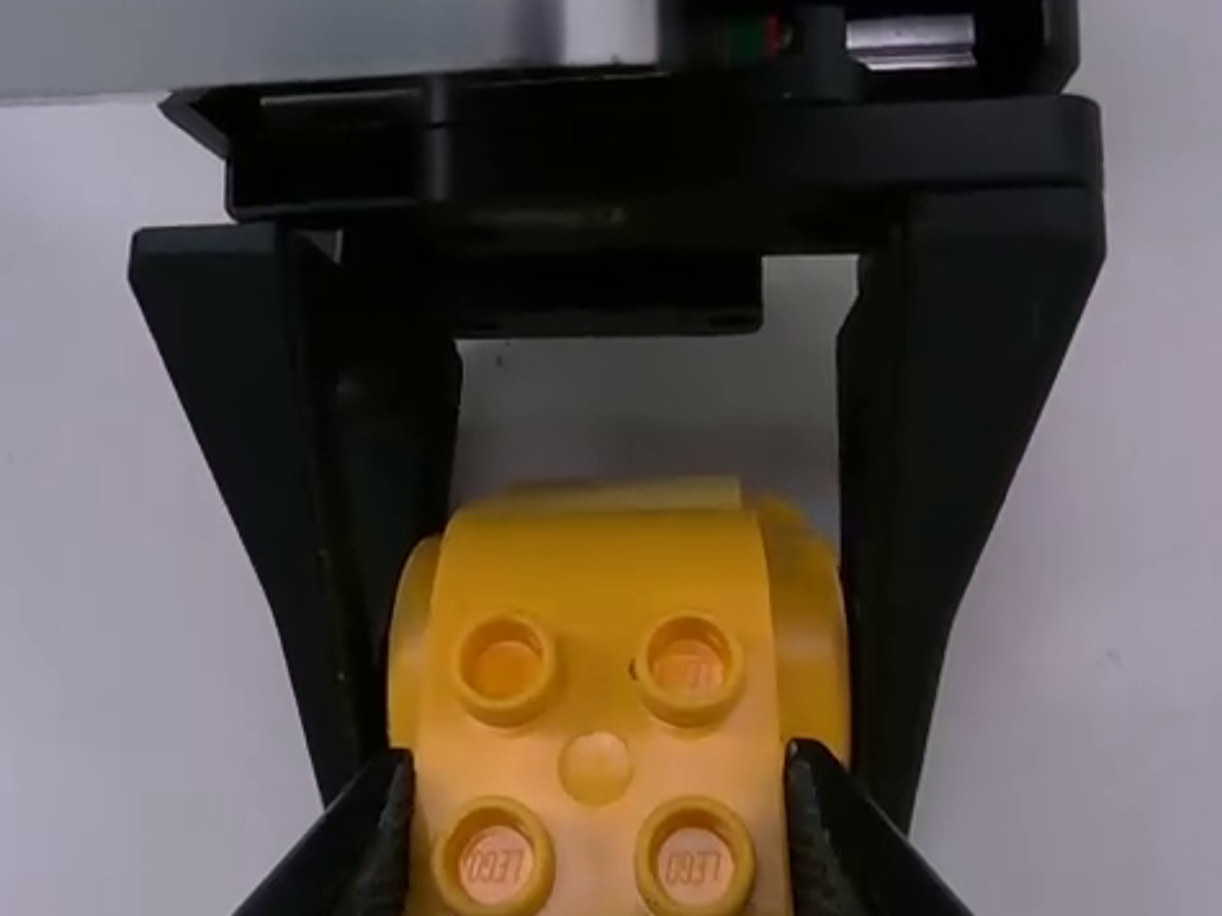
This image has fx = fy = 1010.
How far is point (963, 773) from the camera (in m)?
0.14
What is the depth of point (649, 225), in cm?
10.4
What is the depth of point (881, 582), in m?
0.10
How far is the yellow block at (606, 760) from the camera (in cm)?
8.9
